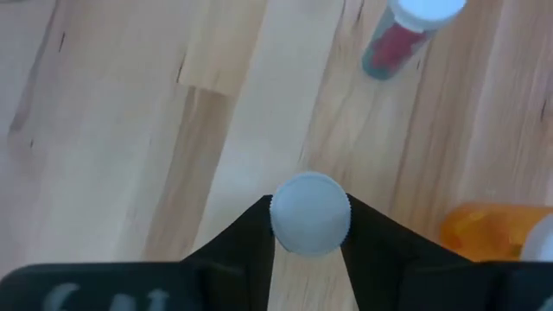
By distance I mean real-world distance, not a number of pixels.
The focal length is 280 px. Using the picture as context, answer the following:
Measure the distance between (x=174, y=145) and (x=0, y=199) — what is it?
114 mm

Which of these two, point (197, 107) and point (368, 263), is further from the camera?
point (197, 107)

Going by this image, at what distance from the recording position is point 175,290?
3.6cm

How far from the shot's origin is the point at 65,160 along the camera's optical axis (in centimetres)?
16.9

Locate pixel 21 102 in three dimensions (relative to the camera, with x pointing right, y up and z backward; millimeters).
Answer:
(-162, 35, -174)

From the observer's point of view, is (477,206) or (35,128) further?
(35,128)

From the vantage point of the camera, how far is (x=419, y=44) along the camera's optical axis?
0.12 m

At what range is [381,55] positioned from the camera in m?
0.14

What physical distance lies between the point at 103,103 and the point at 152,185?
60 mm

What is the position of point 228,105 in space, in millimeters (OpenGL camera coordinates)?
(-30, 31, -165)

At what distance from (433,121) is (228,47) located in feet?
0.41

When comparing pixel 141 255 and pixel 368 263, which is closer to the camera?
pixel 368 263

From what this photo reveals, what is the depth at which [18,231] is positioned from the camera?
0.549ft

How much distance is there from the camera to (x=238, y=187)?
0.527ft

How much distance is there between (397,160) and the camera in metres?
0.16

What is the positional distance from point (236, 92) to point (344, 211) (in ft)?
0.35

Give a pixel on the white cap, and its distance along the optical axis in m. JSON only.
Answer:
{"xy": [312, 214], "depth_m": 0.090}

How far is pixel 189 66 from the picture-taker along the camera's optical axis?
0.554 feet
